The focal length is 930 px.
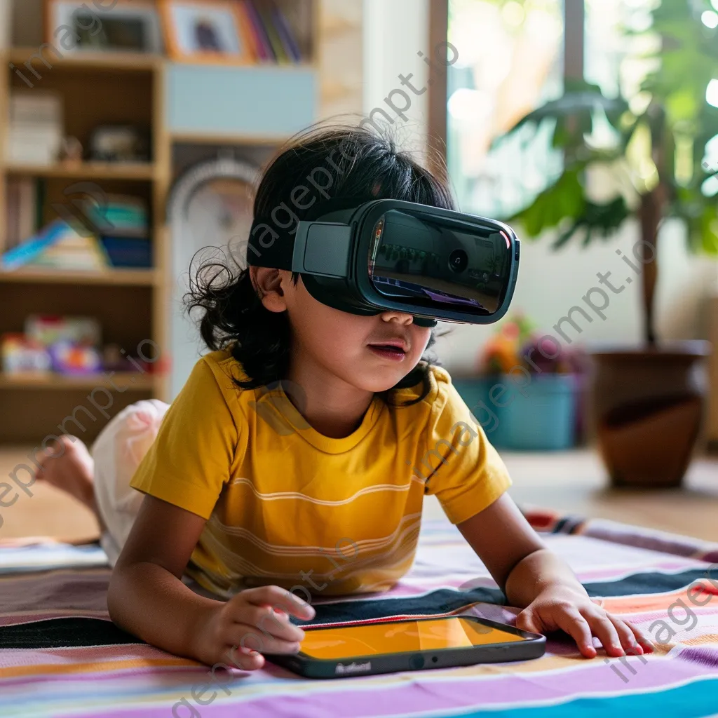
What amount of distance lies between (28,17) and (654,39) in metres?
2.17

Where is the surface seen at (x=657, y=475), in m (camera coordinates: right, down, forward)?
(0.72, 0.28, 2.23)

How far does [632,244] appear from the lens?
11.1 feet

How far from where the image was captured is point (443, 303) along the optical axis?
758mm

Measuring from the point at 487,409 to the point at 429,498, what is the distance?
1171 millimetres

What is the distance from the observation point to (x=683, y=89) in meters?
2.25

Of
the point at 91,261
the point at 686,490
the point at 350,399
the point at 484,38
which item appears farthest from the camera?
the point at 484,38

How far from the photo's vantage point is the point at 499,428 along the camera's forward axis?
312 centimetres

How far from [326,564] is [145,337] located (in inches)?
91.0

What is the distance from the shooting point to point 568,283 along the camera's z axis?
3.34m

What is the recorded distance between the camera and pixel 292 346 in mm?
879

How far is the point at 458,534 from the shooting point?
1330mm

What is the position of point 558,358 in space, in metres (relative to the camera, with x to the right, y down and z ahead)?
(0.68, 0.00, 3.16)

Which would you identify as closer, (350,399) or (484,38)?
(350,399)

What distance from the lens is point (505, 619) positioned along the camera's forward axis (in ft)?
2.64

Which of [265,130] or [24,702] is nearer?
[24,702]

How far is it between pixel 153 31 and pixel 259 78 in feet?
1.40

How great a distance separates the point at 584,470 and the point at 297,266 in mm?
1960

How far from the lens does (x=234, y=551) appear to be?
889 millimetres

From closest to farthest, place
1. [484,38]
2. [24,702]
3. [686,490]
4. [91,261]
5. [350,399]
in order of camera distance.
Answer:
[24,702] → [350,399] → [686,490] → [91,261] → [484,38]

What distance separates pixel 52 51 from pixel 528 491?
1957mm

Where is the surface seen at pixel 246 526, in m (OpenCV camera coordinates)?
(-0.10, 0.16, 0.86)

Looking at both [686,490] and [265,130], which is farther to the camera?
[265,130]
